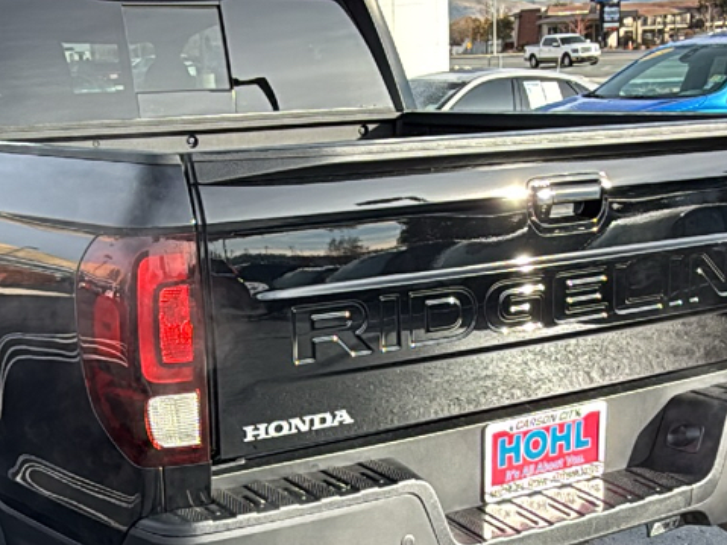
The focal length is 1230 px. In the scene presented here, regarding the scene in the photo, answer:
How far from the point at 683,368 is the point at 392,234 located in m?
1.00

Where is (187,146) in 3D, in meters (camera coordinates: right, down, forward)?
(-0.63, -0.45, 4.42)

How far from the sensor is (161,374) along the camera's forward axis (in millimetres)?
2361

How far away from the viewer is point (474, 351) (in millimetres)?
2756

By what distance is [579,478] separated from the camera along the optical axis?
300 cm

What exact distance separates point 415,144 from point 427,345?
428 mm

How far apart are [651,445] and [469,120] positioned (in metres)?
1.88

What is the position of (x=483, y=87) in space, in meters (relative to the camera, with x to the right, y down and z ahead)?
(1.30, -2.01, 13.73)

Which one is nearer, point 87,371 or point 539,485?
point 87,371

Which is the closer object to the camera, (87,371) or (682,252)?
(87,371)

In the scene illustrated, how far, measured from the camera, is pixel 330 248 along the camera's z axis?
2498 mm

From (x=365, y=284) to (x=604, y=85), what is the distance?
11.8 meters

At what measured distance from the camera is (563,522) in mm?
2805

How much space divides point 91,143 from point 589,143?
6.48 feet

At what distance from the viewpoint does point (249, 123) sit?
4.46 meters

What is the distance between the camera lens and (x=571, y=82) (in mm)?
14631

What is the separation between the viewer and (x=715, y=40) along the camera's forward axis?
12.9 metres

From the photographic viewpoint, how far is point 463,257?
2.68 metres

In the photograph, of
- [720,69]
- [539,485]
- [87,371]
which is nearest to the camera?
[87,371]

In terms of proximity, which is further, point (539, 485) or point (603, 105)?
point (603, 105)

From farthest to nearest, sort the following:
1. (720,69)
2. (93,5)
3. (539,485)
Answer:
(720,69), (93,5), (539,485)

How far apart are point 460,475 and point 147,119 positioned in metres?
1.96

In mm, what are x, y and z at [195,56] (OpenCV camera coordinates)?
(-592, -752, 4347)
